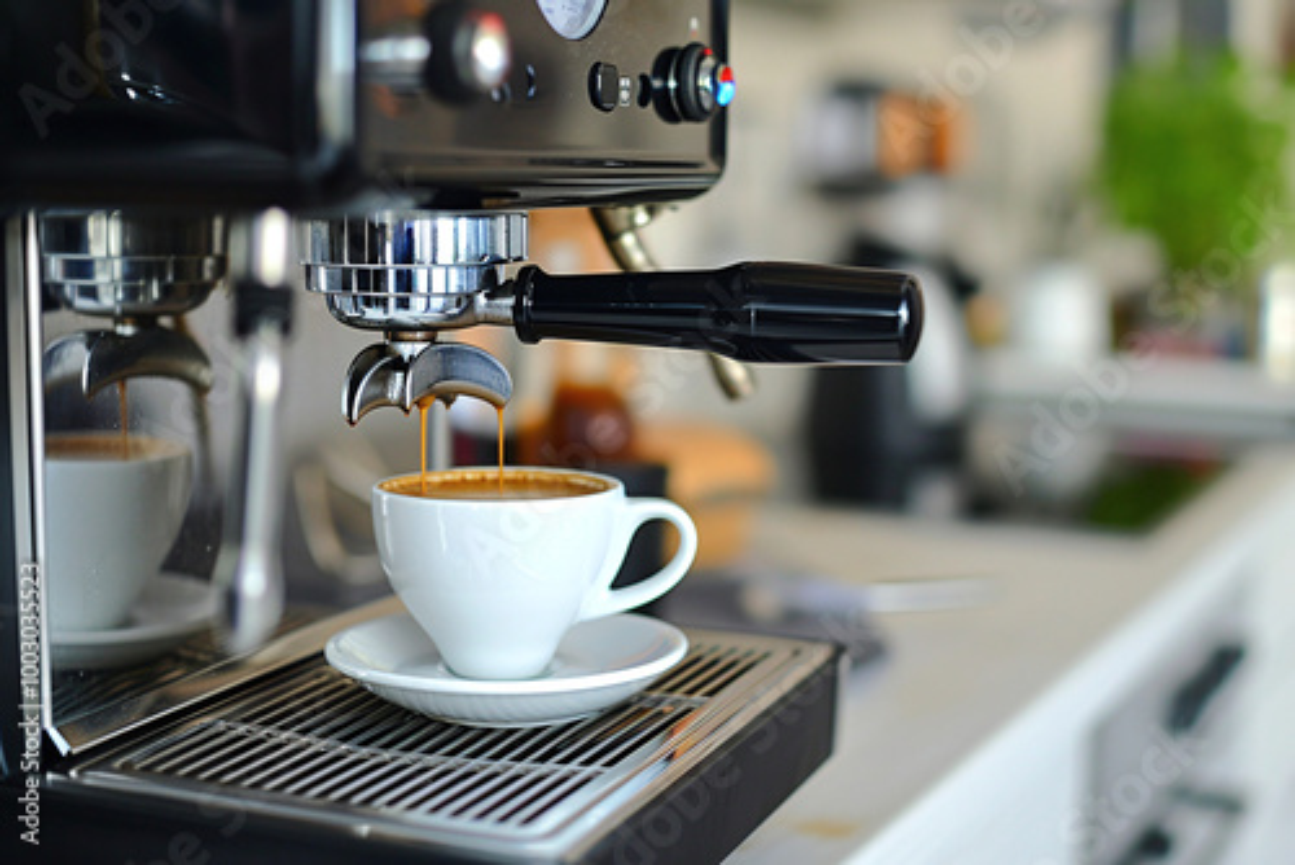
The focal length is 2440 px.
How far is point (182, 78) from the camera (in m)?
0.673
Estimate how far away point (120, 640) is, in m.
0.813
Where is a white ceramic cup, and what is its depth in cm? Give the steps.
Pixel: (516, 565)
Edges: (387, 576), (695, 550)
Apparent size = sqrt((695 - 387)**2 + (576 - 550)**2) = 309 px
True size ~ 10.2 cm
Depth = focal length * true size / apparent size = 2440 * 10.2 / 309 = 80.5 cm
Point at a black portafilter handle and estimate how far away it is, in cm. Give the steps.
Pixel: (731, 309)
Edges: (514, 304), (918, 319)
Apparent size = sqrt((918 - 514)**2 + (319 - 304)**2) = 404 px
True size ~ 12.3 cm
Depth = focal length * true size / apparent size = 2440 * 12.3 / 404 = 74.3 cm
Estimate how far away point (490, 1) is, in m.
0.690
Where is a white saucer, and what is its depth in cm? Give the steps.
Pixel: (521, 700)
Edges: (340, 672), (682, 659)
Apparent size = sqrt((682 - 340)**2 + (672 - 659)**2) = 342 px
True size ~ 11.5 cm
Depth = focal length * true size / apparent size = 2440 * 11.5 / 342 = 82.0 cm
